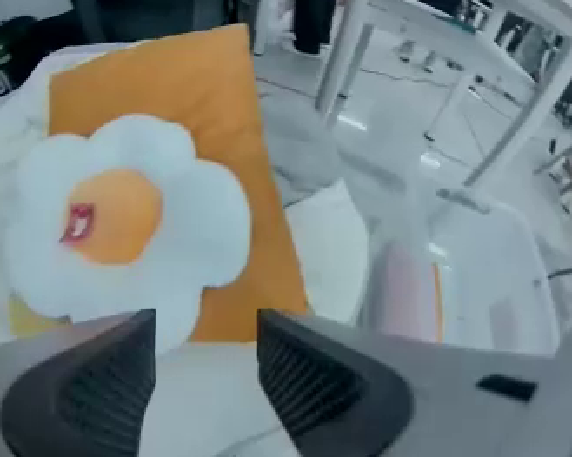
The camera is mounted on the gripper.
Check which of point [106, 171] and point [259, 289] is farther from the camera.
point [259, 289]
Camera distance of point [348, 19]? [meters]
0.525 metres
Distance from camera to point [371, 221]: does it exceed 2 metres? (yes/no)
no
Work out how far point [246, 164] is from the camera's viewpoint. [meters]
0.348 metres
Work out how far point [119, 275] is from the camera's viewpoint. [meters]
0.244 metres
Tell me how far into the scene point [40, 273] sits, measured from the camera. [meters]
0.218 metres
